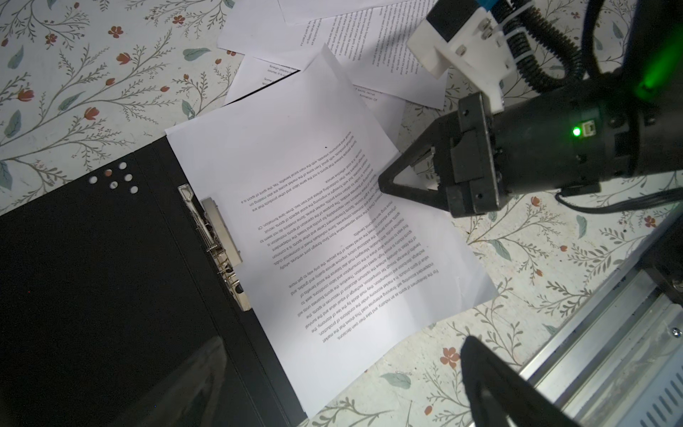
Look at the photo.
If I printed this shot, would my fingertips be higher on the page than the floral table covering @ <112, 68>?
No.
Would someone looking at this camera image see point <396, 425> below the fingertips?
Yes.
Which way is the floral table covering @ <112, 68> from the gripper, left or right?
Easy: left.
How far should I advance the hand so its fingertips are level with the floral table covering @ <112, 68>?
About 26.8 centimeters, forward only.
